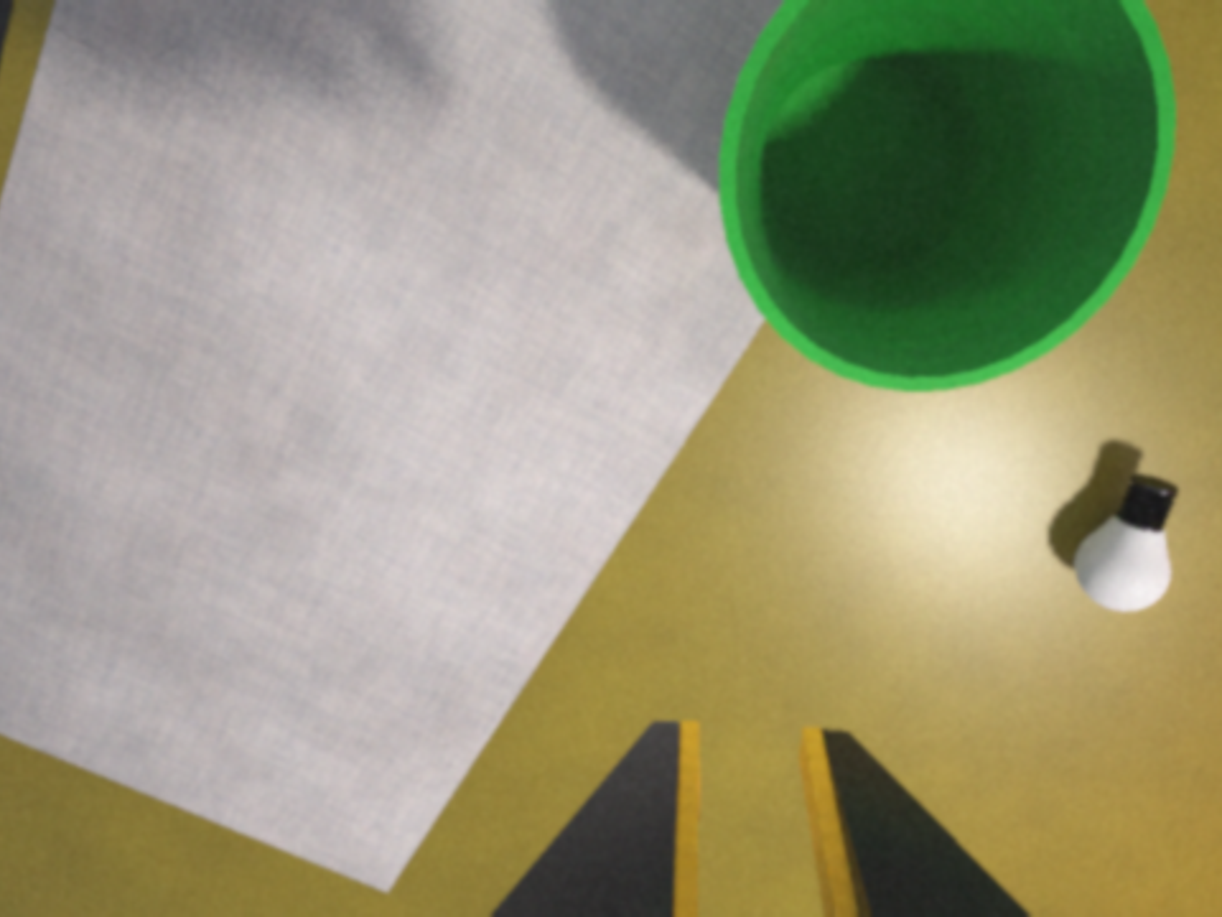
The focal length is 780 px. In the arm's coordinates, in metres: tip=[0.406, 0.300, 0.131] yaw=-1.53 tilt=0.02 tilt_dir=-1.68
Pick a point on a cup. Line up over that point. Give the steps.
Cup: pixel (943, 179)
Going straight down, the gripper lands at: (711, 395)
Offset right in the image ≈ 0.060 m
Offset up in the image ≈ 0.066 m
Image right, in the arm's axes = (cos(yaw), sin(yaw)) = (cos(-1.53), sin(-1.53)) = (0.041, -0.999)
Image up, in the arm's axes = (-sin(yaw), cos(yaw)) = (0.999, 0.041)
Move = offset right × image right + offset up × image up = 0.060 × (0.041, -0.999) + 0.066 × (0.999, 0.041) = (0.068, -0.057) m
Target = tip + move = (0.406, 0.300) + (0.068, -0.057) = (0.474, 0.243) m
Length of the move = √(0.068² + (-0.057)²) = 0.089 m
Lined up to begin with (within 0.02 m)? 0.089 ≥ 0.02, so no
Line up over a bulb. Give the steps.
Bulb: pixel (1129, 548)
Going straight down, the gripper lands at: (711, 395)
Offset right in the image ≈ 0.130 m
Offset up in the image ≈ -0.037 m
Image right, in the arm's axes = (cos(yaw), sin(yaw)) = (cos(-1.53), sin(-1.53)) = (0.041, -0.999)
Image up, in the arm's axes = (-sin(yaw), cos(yaw)) = (0.999, 0.041)
Move = offset right × image right + offset up × image up = 0.130 × (0.041, -0.999) + (-0.037) × (0.999, 0.041) = (-0.032, -0.131) m
Target = tip + move = (0.406, 0.300) + (-0.032, -0.131) = (0.374, 0.169) m
Length of the move = √((-0.032)² + (-0.131)²) = 0.135 m
Lined up to begin with (within 0.02 m)? 0.135 ≥ 0.02, so no
